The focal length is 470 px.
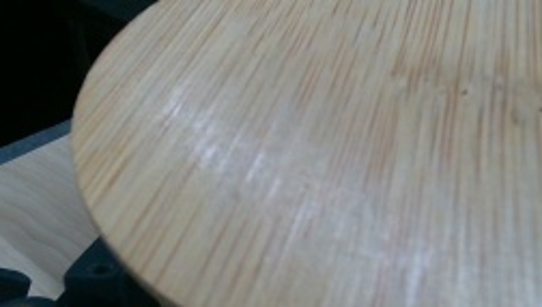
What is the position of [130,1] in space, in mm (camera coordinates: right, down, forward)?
(-72, -79, 254)

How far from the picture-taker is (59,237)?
0.397 m

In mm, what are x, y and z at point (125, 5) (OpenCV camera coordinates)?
(-73, -75, 249)

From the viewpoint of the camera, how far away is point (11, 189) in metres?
0.445

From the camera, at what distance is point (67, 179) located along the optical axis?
456 mm

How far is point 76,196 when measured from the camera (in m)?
0.438

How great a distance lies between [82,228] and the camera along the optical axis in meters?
0.404

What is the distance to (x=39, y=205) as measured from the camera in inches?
16.89

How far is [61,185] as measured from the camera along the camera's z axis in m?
0.449

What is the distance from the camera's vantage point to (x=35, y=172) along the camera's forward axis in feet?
1.522

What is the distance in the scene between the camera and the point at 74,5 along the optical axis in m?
0.258

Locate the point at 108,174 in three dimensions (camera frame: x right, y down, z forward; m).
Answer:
(-0.020, 0.003, 0.058)
